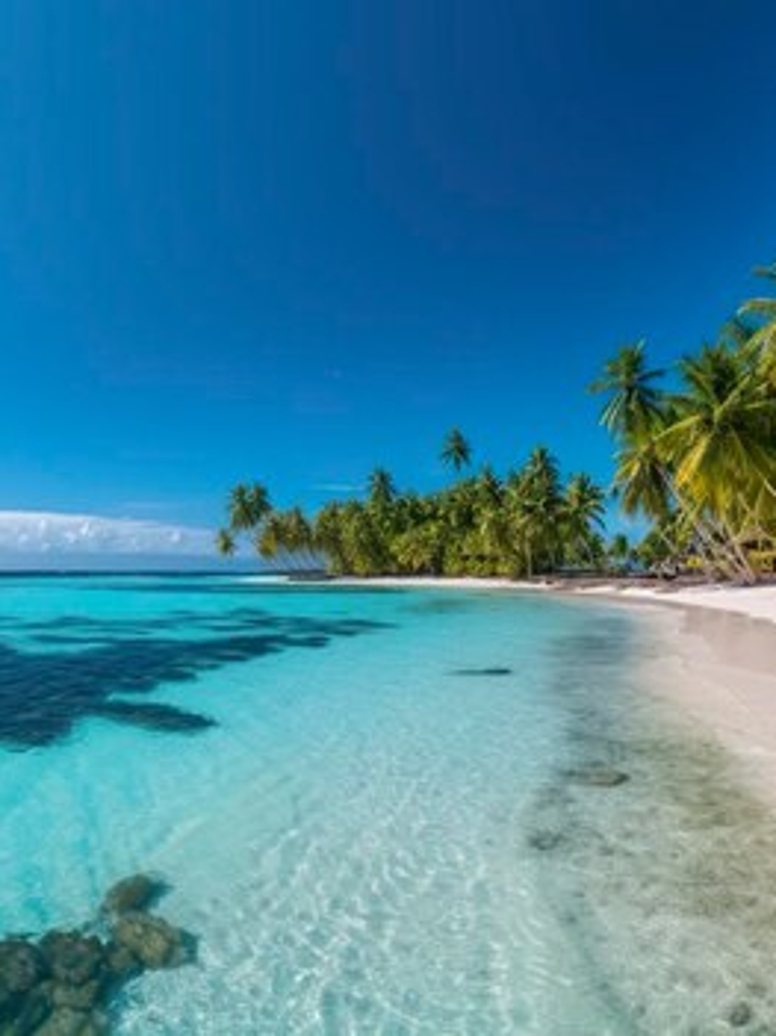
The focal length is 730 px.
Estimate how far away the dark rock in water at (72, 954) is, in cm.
385.8
